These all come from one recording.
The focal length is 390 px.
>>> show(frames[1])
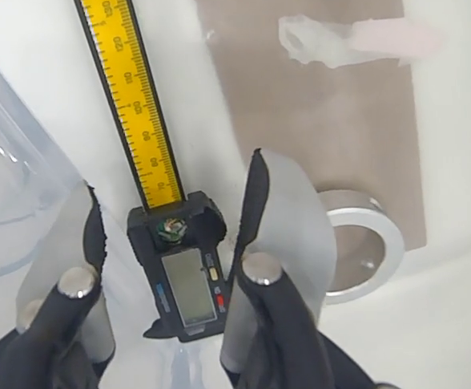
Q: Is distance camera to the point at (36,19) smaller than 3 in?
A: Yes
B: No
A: B
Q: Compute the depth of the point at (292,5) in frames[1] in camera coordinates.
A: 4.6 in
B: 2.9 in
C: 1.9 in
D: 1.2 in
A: A
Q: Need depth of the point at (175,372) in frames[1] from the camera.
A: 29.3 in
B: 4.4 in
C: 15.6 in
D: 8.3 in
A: D
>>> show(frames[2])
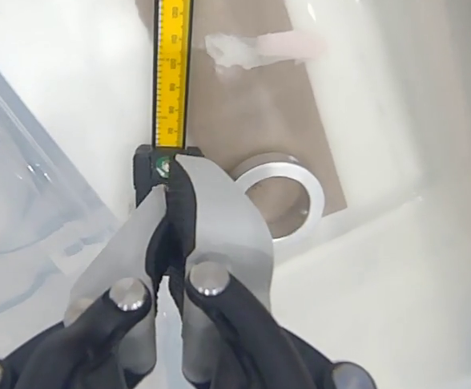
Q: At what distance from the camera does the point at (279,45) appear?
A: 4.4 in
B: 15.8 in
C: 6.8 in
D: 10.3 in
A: C
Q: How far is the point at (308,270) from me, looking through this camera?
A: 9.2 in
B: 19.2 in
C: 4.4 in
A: A
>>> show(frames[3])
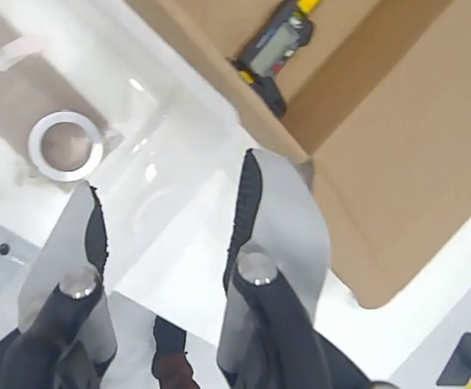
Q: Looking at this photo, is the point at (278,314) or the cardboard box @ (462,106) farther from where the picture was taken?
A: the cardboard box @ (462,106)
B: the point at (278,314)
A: A
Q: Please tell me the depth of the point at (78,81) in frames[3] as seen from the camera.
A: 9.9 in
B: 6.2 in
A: A
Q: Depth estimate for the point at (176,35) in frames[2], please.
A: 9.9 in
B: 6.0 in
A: B
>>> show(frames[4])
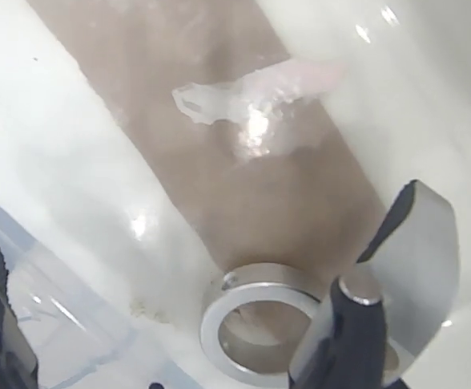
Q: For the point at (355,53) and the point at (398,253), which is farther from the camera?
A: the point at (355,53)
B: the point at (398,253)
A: A
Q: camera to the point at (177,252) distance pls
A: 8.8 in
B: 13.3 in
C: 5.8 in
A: C
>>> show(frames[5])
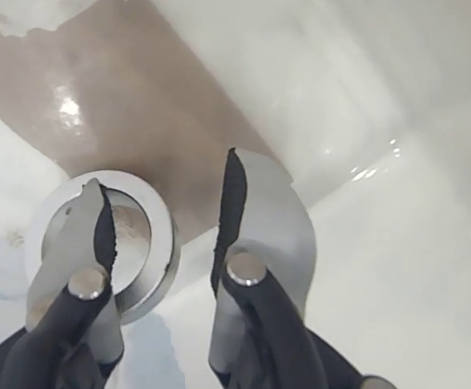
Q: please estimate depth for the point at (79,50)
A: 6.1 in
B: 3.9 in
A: B
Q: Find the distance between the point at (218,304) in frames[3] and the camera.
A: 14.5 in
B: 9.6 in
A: A
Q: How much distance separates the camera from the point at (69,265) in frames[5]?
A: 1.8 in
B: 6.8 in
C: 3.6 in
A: C
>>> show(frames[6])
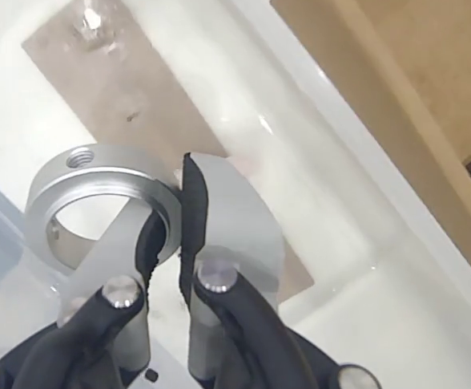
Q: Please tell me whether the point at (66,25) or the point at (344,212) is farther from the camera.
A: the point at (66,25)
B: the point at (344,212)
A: B
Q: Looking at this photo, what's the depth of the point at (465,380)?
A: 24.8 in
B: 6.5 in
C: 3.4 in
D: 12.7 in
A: B
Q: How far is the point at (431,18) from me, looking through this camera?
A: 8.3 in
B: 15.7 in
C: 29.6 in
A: A
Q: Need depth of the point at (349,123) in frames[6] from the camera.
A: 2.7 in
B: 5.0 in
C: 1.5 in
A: B
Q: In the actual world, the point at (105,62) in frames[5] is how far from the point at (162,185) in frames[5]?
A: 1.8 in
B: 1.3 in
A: A
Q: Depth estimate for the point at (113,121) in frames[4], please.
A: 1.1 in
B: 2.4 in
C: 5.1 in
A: C
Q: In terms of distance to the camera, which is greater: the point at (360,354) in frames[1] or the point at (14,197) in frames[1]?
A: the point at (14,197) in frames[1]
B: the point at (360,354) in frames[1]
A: B
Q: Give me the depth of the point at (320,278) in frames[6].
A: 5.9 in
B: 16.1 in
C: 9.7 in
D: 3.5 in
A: C
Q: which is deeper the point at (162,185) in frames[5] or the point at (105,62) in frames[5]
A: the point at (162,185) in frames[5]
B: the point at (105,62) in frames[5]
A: A
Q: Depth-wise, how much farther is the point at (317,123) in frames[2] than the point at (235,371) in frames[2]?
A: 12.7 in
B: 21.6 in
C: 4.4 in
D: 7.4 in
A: C
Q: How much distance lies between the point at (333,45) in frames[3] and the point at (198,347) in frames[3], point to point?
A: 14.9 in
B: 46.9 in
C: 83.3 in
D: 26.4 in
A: B
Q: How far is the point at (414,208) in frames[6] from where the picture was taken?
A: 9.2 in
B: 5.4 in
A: B
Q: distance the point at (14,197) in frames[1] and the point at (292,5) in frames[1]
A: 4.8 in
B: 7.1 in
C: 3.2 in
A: A
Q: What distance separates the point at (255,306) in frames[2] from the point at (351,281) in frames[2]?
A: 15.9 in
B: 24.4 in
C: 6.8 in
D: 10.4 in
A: C
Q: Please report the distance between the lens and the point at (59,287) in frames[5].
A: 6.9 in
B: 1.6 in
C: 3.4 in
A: C
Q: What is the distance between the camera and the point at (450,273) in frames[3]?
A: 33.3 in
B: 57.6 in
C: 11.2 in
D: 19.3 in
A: D
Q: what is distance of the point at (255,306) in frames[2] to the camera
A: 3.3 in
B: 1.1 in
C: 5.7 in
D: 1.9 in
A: A
